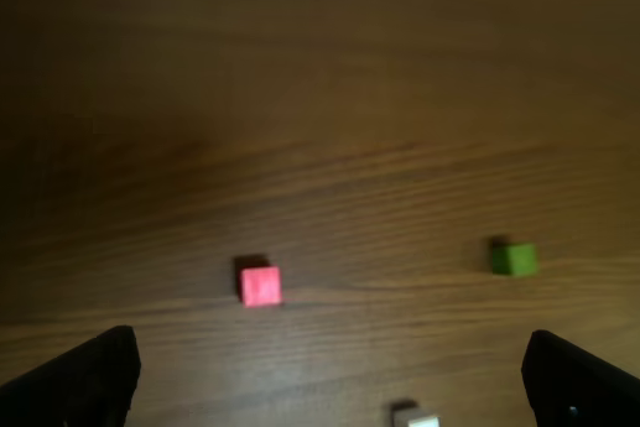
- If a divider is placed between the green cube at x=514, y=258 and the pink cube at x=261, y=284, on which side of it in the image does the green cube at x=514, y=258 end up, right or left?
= right
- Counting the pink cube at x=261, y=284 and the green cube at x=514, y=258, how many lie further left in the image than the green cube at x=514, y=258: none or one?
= one
